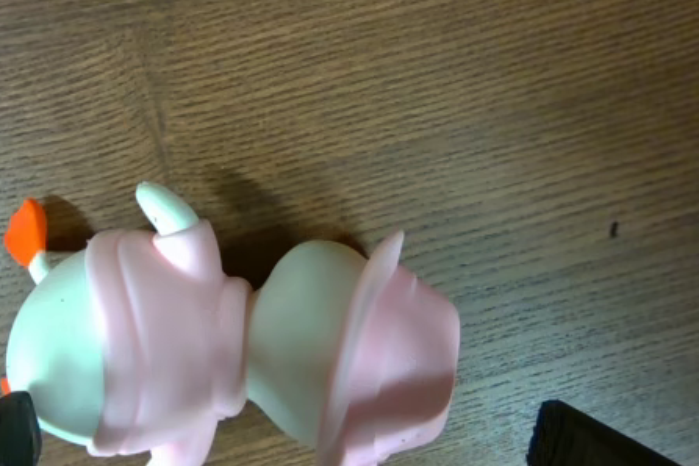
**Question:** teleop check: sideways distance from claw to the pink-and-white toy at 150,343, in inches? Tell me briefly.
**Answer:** Maybe 1.2 inches left.

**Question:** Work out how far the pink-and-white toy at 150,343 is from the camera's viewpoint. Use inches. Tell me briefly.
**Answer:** 4.3 inches.

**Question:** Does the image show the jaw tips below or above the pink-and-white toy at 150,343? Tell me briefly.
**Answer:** In the image, the jaw tips are below the pink-and-white toy at 150,343.

